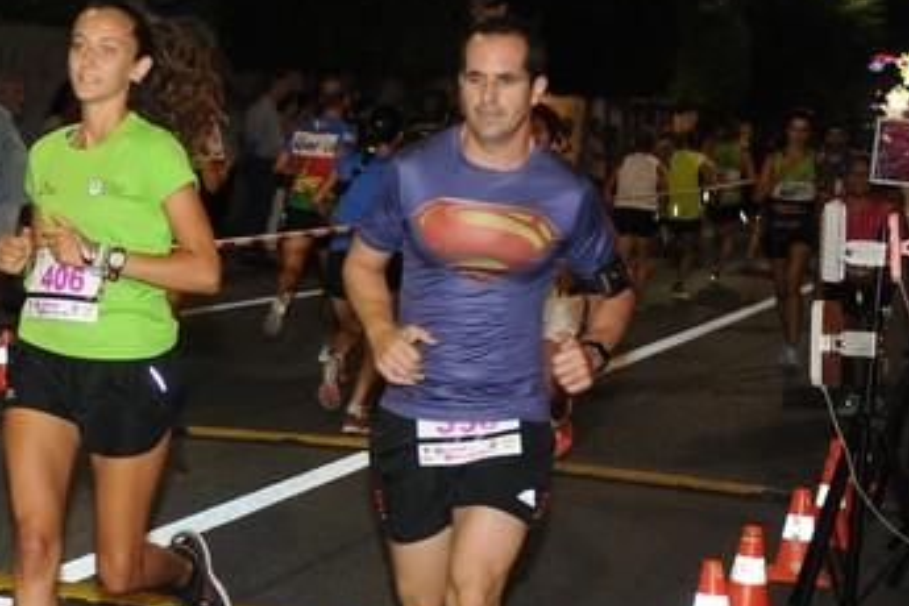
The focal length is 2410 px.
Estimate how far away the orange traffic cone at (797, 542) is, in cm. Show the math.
Edge pixels: (808, 487), (782, 584)
Physical size ~ 38.5 cm
Size in the image = sqrt((808 - 782)**2 + (584 - 487)**2) = 100 px
Depth = focal length * physical size / size in the image = 2410 * 38.5 / 100 = 927.9 cm
